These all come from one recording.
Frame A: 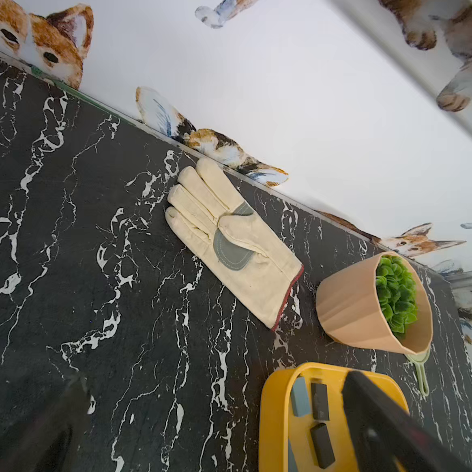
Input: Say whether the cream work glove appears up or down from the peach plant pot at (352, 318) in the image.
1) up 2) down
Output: 1
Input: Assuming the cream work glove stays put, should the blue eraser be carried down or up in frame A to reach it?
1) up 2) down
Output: 1
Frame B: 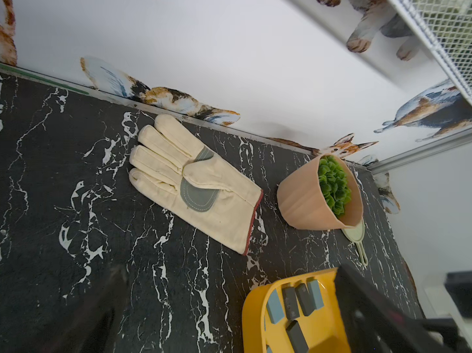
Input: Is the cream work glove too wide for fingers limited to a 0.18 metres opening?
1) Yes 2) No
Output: 2
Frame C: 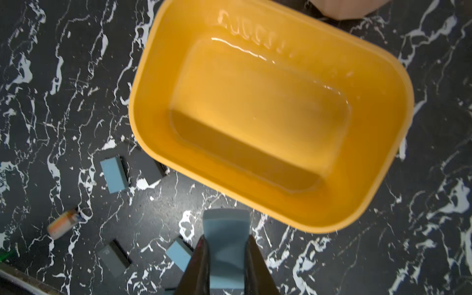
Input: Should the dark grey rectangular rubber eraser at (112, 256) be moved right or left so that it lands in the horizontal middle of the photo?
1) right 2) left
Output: 1
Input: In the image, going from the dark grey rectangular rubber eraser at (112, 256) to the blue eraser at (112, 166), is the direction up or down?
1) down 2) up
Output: 2
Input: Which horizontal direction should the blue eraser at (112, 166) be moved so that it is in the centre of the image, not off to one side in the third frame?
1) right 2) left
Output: 1
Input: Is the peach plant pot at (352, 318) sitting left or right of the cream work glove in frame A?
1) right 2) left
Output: 1
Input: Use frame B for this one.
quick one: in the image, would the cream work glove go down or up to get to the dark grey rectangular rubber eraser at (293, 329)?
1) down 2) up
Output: 1
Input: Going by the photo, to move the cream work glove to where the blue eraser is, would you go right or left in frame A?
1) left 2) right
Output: 2
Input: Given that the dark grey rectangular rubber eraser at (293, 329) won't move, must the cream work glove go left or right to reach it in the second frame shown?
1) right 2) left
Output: 1
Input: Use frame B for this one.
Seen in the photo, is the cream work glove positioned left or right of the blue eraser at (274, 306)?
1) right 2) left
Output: 2
